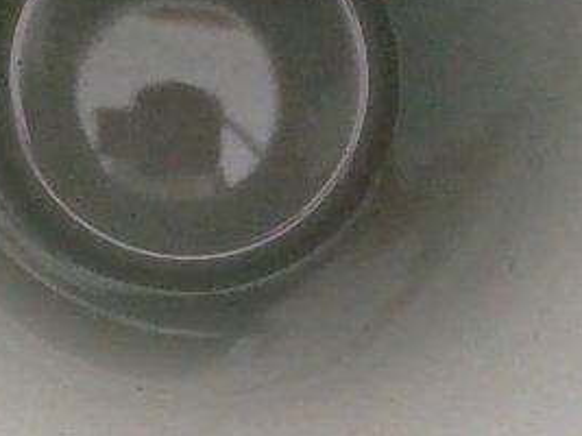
Between the surface at <548, 49> and the grey cup at <188, 79>, what's the distance (cm)? -> 7.4 centimeters
If I drew a straight line from the surface at <112, 142> to the surface at <144, 155>, how long would it be (cm)? -> 0.6 centimeters
What distance separates the grey cup at <188, 79> from the camera (cm)? -> 15.5 centimeters
